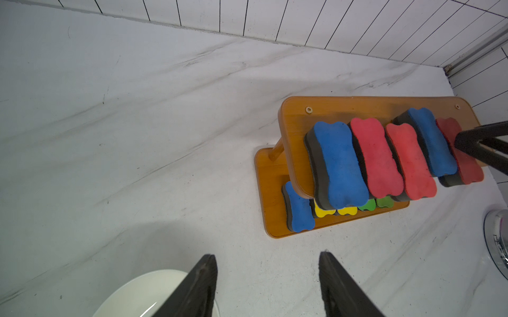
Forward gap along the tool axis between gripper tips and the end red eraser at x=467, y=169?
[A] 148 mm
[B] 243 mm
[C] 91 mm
[C]

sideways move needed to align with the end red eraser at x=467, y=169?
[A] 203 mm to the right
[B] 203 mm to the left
[A]

